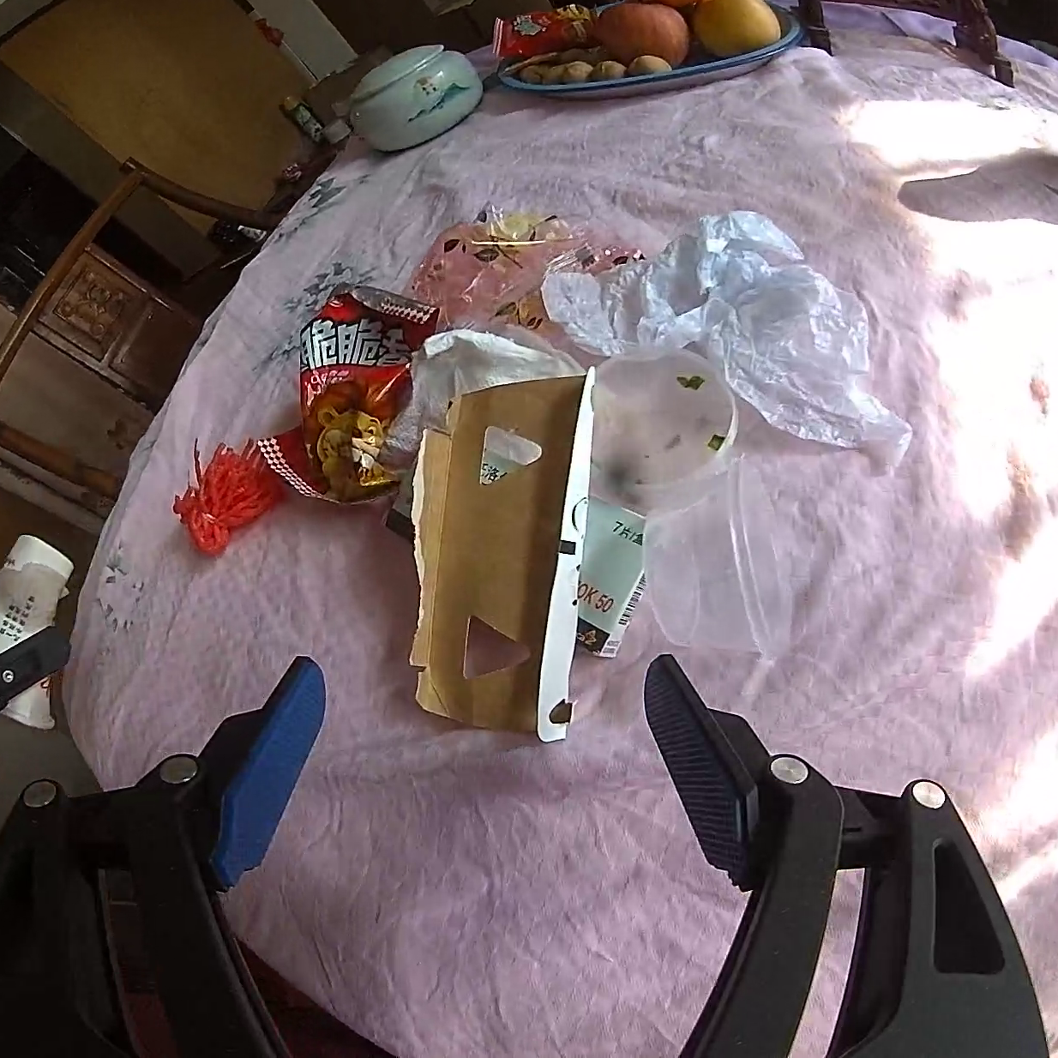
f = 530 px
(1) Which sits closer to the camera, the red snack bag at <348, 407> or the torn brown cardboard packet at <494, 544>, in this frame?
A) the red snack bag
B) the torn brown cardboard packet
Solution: B
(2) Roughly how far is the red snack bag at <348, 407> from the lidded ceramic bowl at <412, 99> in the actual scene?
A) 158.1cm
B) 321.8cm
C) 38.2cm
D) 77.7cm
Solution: C
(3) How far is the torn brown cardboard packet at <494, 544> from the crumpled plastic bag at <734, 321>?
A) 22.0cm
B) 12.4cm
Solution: B
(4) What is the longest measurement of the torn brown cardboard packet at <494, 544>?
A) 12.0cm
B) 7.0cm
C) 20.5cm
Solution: A
